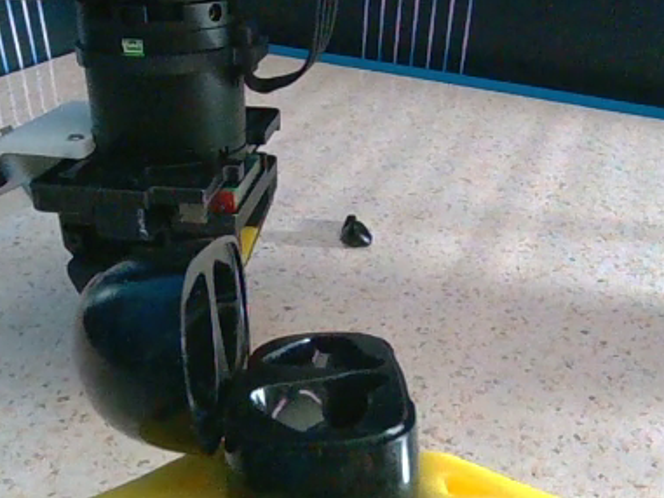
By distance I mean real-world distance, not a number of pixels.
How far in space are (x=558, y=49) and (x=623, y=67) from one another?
61 mm

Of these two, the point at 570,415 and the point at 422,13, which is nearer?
the point at 570,415

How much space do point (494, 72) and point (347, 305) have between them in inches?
17.19

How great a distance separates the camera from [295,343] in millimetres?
94

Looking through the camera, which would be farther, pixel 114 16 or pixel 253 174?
pixel 253 174

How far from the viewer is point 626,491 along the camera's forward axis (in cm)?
24.9

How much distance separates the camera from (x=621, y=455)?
0.264 m

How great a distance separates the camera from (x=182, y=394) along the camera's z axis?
0.217ft

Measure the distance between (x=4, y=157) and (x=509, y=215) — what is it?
0.293 metres

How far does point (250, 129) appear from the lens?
0.275 meters

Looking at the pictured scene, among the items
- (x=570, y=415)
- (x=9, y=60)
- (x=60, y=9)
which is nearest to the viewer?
(x=570, y=415)

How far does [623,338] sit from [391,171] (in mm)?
206

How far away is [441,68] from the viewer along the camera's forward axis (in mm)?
712

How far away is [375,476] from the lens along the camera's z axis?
0.207ft

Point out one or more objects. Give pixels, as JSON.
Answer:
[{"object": "open charging case", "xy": [319, 427]}]

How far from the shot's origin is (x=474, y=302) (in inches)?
13.68

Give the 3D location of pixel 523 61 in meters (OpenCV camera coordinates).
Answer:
(0.190, -0.186, 0.673)

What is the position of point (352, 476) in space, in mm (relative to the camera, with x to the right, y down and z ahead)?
(2, 21, 62)
